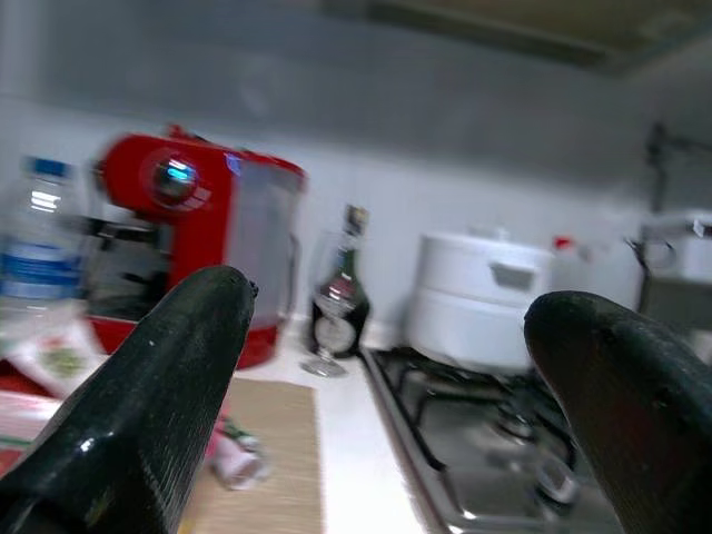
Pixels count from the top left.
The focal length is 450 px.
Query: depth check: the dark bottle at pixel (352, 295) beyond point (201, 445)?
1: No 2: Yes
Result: 2
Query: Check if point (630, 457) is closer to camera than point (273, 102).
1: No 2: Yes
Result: 2
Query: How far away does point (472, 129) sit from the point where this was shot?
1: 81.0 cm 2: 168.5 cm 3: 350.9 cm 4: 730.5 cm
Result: 1
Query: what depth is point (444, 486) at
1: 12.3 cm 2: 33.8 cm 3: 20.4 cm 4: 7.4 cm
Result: 2
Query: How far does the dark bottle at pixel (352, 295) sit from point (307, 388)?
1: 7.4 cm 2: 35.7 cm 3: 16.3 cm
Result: 3
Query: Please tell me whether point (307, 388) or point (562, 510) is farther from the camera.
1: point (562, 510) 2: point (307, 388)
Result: 2
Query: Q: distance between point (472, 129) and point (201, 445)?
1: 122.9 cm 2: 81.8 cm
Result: 2
